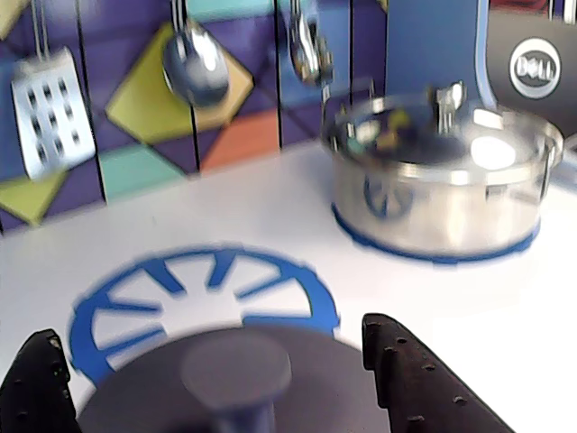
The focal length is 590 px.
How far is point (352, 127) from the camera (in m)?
0.279
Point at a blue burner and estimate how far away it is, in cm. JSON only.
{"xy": [135, 298], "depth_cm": 22.6}
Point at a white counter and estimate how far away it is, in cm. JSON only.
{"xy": [270, 207], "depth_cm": 29.9}
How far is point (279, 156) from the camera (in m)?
0.367
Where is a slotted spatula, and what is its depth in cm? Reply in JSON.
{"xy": [49, 114], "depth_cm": 26.1}
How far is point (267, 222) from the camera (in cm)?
28.5
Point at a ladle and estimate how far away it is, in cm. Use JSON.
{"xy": [195, 68], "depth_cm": 27.4}
